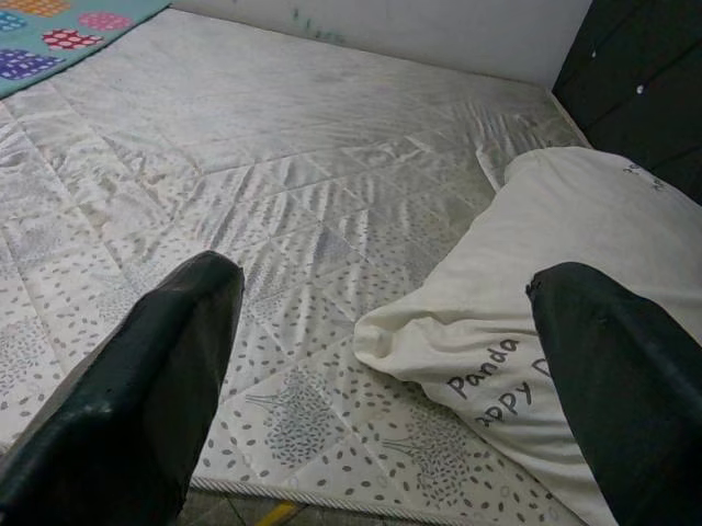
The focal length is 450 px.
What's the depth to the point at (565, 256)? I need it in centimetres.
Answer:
Roughly 51.7 cm
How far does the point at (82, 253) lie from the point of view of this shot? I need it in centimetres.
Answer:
Roughly 60.2 cm
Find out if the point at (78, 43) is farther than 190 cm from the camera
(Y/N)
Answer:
N
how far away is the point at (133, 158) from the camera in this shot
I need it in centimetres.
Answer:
Roughly 78.5 cm
